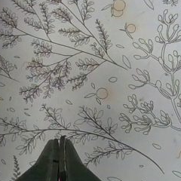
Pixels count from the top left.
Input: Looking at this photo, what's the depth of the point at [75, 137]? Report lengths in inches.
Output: 9.5 in
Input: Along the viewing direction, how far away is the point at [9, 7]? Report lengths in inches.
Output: 9.7 in
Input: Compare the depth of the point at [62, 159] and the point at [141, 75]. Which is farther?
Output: the point at [141, 75]
